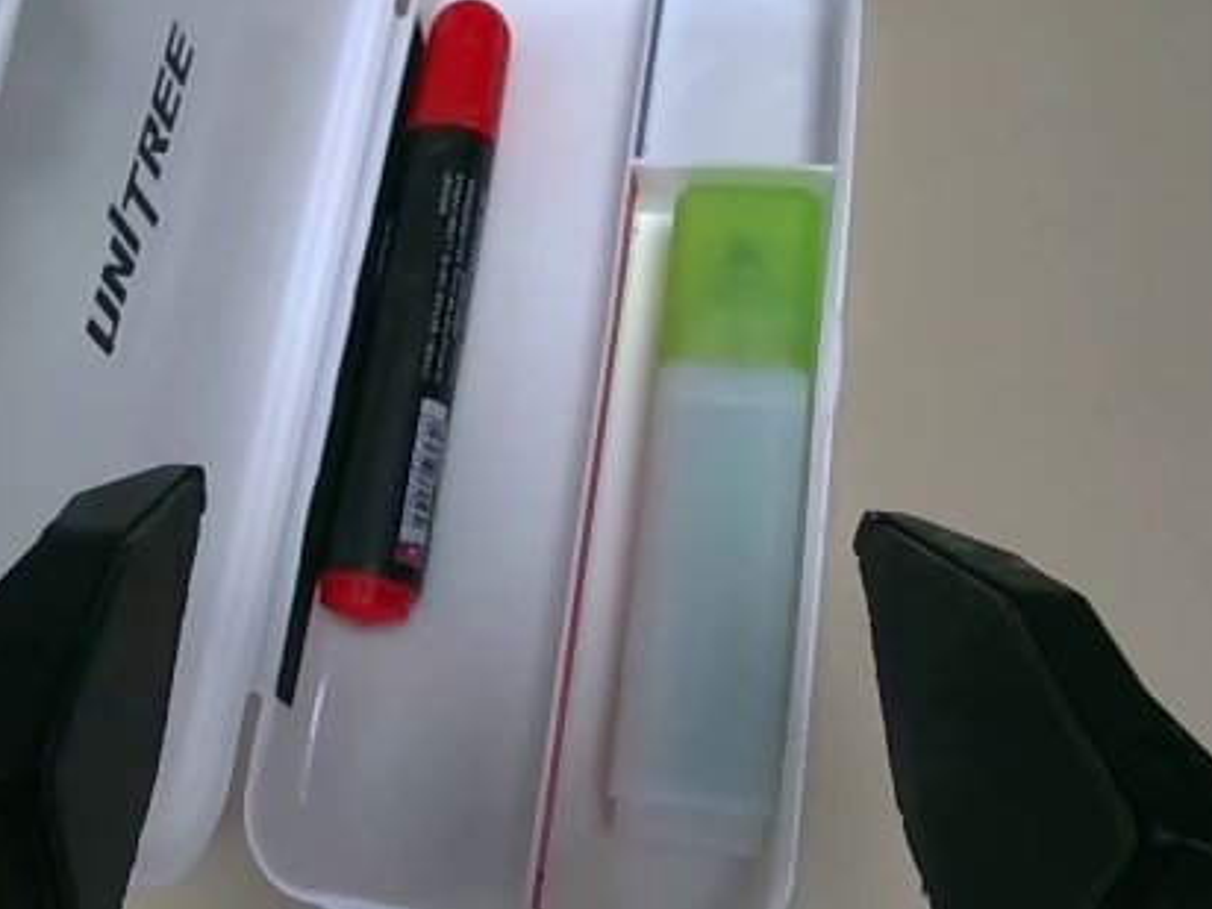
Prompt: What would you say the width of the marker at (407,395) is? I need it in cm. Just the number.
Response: 1.5

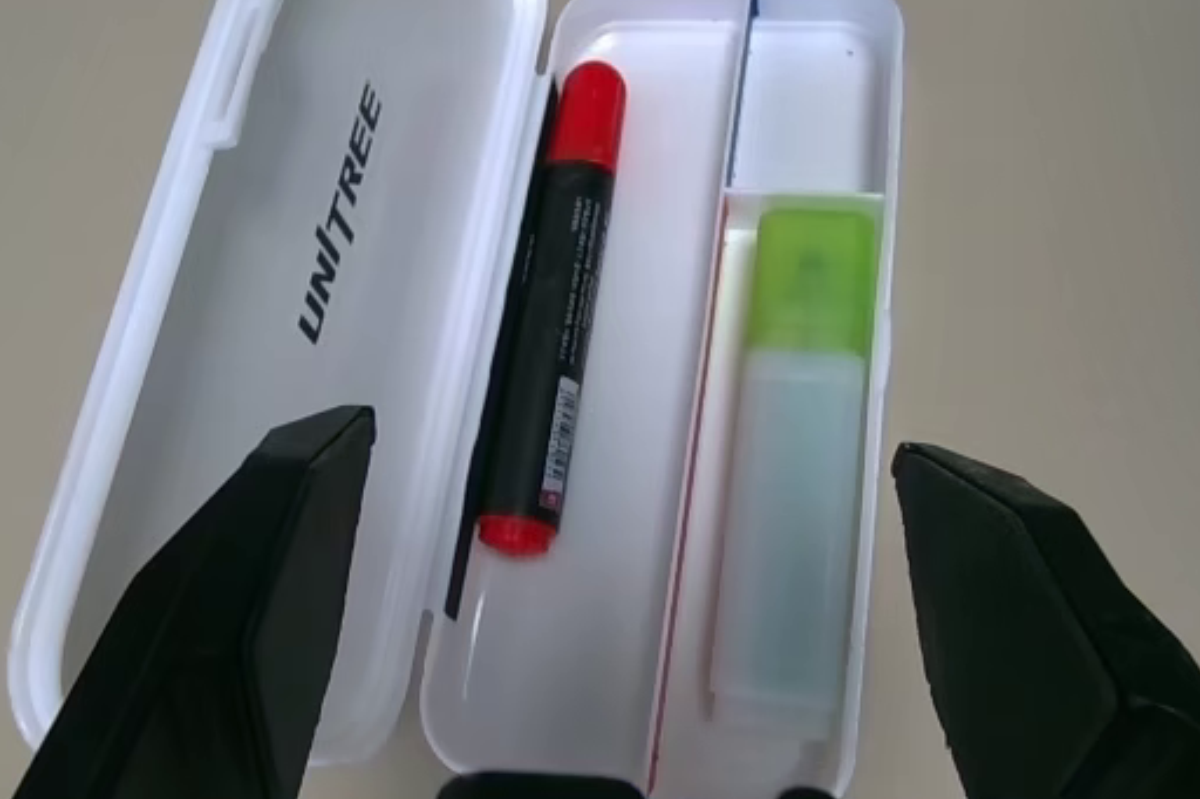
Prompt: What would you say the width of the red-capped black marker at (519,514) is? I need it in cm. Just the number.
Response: 1.6

